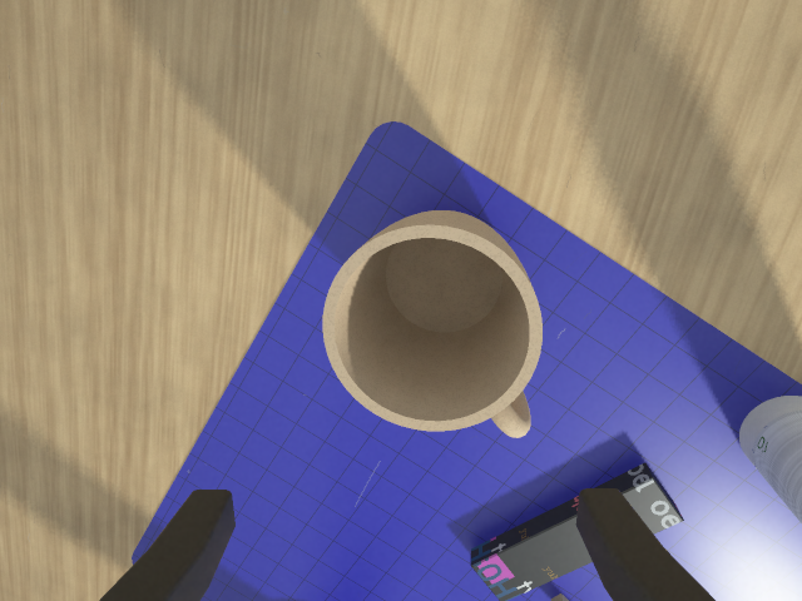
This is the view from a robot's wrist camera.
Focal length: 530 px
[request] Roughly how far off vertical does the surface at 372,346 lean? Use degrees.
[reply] 4
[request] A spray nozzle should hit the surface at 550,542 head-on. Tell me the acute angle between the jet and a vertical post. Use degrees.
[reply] 0
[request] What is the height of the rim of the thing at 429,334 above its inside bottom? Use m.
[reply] 0.082
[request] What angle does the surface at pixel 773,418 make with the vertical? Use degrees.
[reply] 1
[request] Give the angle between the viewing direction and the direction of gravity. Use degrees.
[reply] 19
